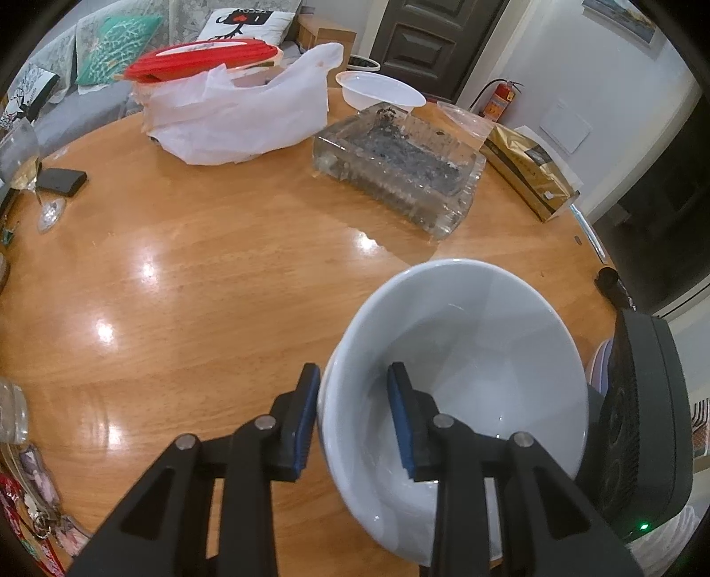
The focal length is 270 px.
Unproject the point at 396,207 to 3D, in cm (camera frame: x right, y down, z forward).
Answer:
(3.8, -8.3, 23.0)

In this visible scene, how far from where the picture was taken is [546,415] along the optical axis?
0.109 m

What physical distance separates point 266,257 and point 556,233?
16.05 inches

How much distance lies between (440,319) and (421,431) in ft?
0.251

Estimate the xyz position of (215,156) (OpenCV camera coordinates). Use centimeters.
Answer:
(-11.9, -12.4, 18.8)

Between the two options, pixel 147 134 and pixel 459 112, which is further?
pixel 459 112

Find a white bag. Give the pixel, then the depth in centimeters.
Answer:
(235, 120), 17.1 centimeters

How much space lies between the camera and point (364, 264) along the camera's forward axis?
0.685ft

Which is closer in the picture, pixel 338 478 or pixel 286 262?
pixel 338 478

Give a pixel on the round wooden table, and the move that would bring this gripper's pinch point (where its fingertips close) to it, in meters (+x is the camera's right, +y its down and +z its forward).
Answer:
(200,275), offset (-0.110, -0.053, 0.042)

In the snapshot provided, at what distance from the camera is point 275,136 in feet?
0.644

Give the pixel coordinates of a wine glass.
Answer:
(23, 168)

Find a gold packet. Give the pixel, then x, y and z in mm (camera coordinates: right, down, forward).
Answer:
(528, 173), at (252, -183, 300)

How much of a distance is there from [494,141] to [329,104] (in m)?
0.253

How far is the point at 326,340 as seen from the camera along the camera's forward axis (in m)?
0.175

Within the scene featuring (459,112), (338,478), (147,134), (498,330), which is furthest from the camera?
(459,112)

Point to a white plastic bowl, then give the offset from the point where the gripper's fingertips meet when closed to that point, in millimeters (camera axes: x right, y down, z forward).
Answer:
(378, 91), offset (42, -390, 231)

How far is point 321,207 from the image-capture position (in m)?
0.225

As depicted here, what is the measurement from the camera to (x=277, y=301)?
0.179m

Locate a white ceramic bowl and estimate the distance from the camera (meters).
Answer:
(471, 355), 0.151 meters

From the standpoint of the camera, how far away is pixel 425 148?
0.289 meters

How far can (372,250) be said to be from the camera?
0.217m

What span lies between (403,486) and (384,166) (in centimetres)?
22.6
